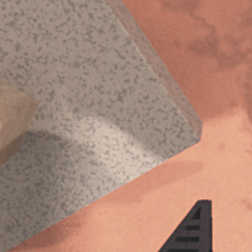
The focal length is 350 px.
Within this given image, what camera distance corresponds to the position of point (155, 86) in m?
0.156

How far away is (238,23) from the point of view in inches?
6.33

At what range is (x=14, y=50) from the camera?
166 mm

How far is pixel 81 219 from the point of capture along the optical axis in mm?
224

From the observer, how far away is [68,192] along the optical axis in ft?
0.611

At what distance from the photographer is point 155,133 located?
16.4 cm

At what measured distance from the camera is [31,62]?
16.6 centimetres

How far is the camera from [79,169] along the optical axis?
18.0 centimetres
